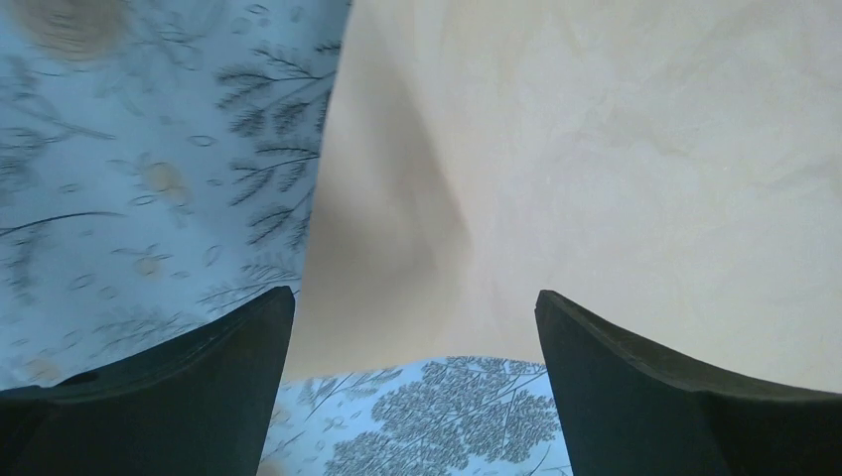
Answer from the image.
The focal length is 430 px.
Operator: What's the lateral misalignment of the paper near 624,124 relative to the jaws?
Robot: 9.4 centimeters to the right
Operator: Still short of the paper near 624,124 after the jaws advance 4 centimeters straight ahead?
Robot: Yes
